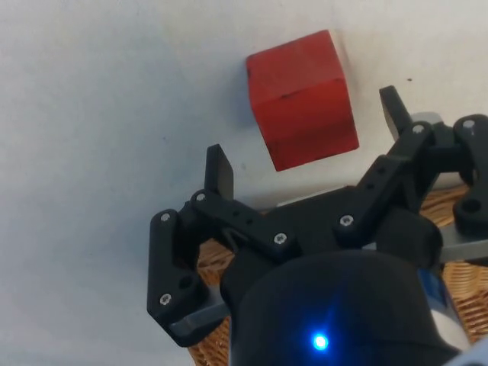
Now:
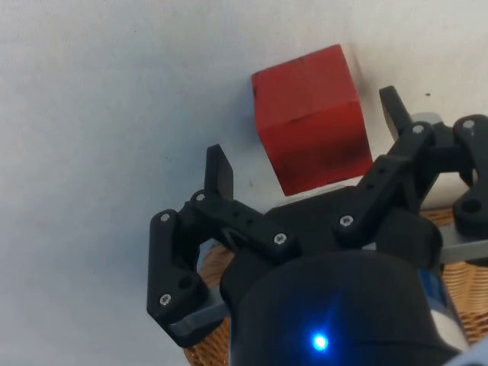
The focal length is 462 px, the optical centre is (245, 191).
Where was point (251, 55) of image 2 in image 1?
[245, 39]
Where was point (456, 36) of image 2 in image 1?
[435, 24]
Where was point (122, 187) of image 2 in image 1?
[120, 168]
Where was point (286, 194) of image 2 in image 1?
[277, 170]
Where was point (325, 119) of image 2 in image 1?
[313, 95]
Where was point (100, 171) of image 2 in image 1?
[100, 152]
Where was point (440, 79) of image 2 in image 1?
[421, 65]
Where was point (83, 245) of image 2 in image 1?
[81, 227]
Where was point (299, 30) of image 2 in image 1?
[290, 16]
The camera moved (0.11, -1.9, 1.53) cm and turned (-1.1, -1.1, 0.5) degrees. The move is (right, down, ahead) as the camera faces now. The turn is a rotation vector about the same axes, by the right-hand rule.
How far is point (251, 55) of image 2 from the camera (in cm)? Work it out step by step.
Match in image 1: (245, 39)
Lens distortion: small
Corrected for the turn = (245, 39) rotated by (1.1, 1.1, -0.5) degrees = (253, 29)
Disparity in y = 29 − 55 = -26 px
Pixels from centre = 29 − 191 = -162 px
Depth = (focal length × move down − pixels from centre × move ahead) ÷ disparity = (462 × (-1.9) − (-162) × 1.53) ÷ (-26) = (-877.8 − (-247.86)) ÷ (-26) = -629.94 ÷ (-26) = 24.2 cm
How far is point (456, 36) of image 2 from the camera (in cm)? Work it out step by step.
Match in image 1: (435, 24)
Lens distortion: small
Corrected for the turn = (435, 24) rotated by (1.1, 1.1, -0.5) degrees = (445, 11)
Disparity in y = 11 − 36 = -25 px
Pixels from centre = 11 − 191 = -180 px
Depth = (focal length × move down − pixels from centre × move ahead) ÷ disparity = (462 × (-1.9) − (-180) × 1.53) ÷ (-25) = (-877.8 − (-275.4)) ÷ (-25) = -602.4 ÷ (-25) = 24.1 cm
